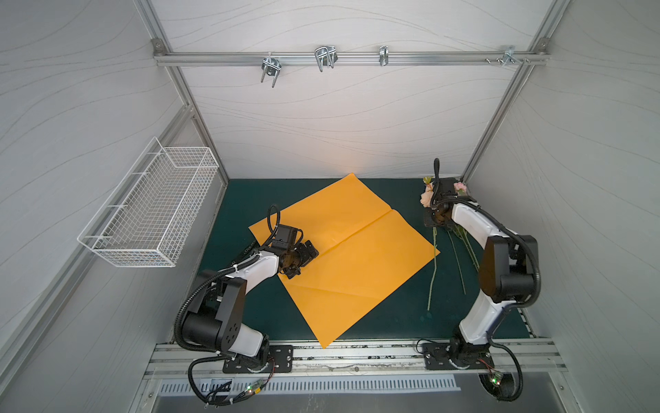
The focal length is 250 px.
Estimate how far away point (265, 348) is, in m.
0.67
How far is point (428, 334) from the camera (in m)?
0.82
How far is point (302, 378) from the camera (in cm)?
72.6
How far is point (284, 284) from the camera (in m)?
0.89
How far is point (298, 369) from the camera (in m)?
0.74
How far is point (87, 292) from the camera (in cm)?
59.4
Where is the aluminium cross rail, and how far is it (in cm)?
(157, 58), 78.1 cm
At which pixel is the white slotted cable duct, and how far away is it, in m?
(297, 384), 0.715 m
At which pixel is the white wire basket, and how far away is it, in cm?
(149, 217), 70.0 cm
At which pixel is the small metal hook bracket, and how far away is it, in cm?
(384, 59), 79.6 cm
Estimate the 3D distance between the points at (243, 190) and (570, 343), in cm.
130.5
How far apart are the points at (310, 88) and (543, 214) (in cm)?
89.6
